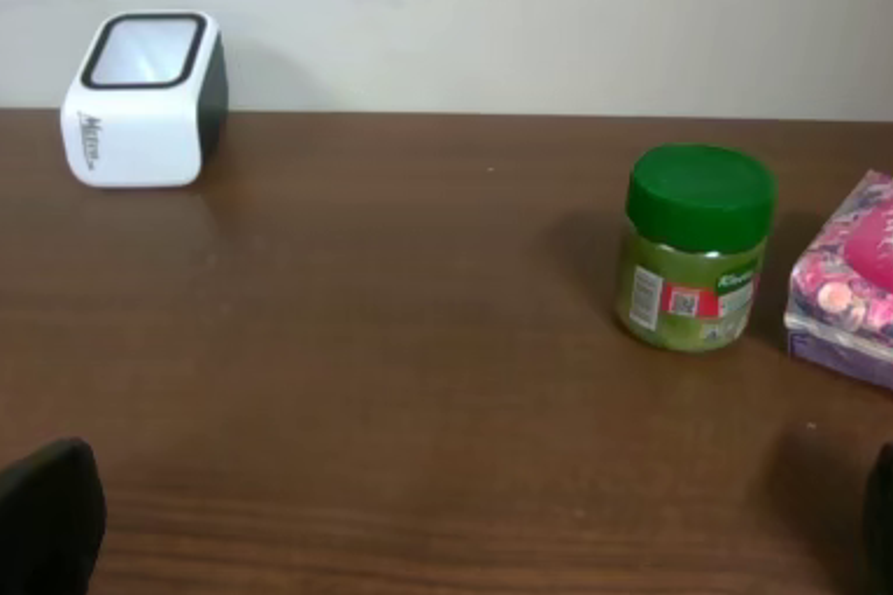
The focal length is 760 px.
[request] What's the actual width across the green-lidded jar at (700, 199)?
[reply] Approximately 62 millimetres.
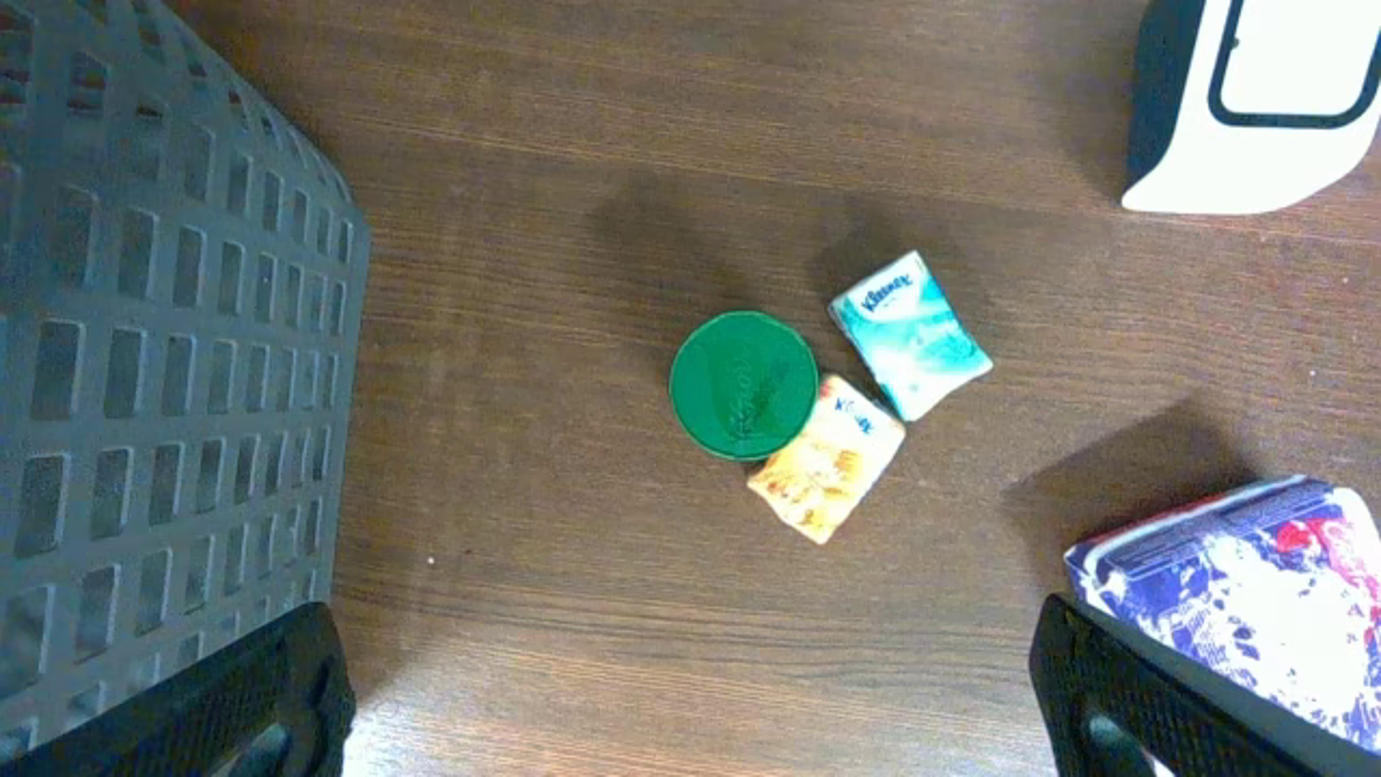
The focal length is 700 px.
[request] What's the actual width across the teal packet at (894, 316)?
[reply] Approximately 50 millimetres.
